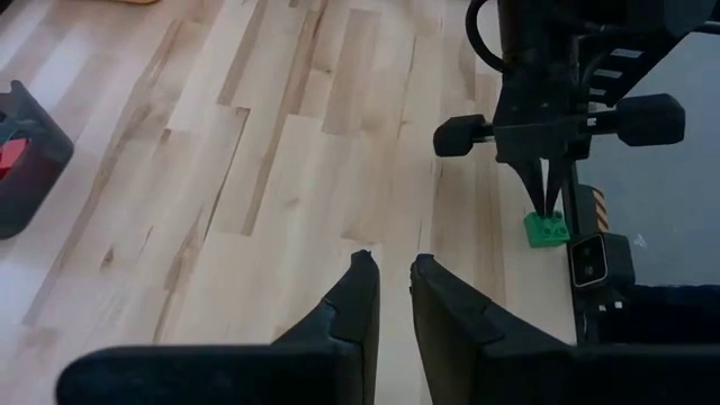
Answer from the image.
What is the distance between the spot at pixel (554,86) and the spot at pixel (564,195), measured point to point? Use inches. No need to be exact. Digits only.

7

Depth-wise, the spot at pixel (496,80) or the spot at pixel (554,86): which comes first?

spot at pixel (554,86)

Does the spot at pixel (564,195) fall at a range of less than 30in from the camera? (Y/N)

Y.

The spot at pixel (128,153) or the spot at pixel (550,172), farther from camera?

spot at pixel (128,153)

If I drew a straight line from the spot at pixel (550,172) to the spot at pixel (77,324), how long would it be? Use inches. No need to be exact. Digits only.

17

